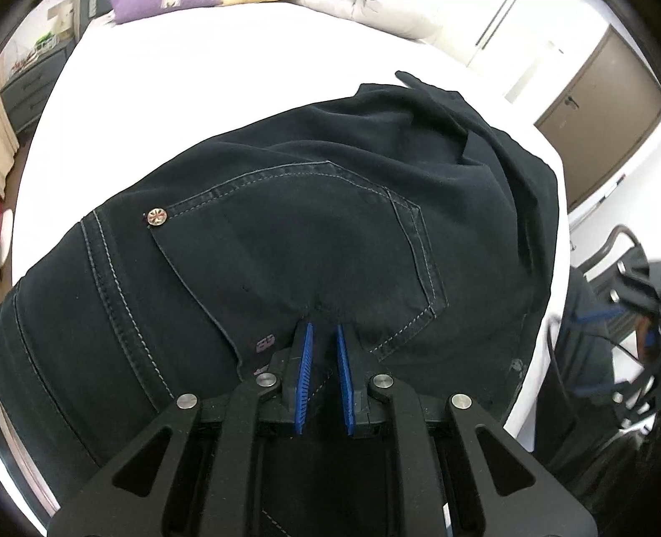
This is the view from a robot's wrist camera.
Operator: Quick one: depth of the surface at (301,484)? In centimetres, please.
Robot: It's roughly 8.3 cm from the lens.
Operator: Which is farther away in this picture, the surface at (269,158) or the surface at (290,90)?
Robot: Looks like the surface at (290,90).
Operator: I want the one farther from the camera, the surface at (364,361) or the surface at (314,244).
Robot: It would be the surface at (314,244).
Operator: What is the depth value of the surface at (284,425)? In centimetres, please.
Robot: Close to 6.3 cm.
